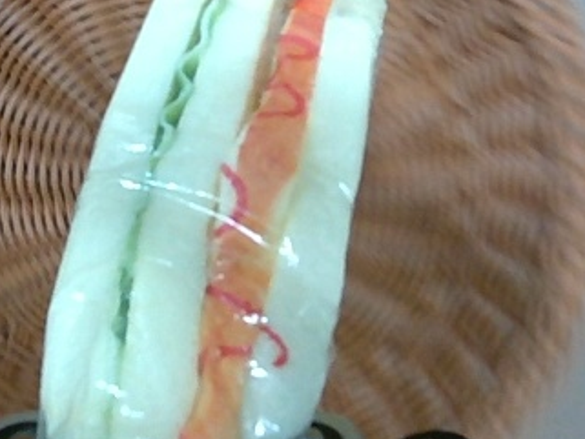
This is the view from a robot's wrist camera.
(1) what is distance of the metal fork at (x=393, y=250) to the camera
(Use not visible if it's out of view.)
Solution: not visible
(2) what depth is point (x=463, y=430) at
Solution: ~26.5 cm
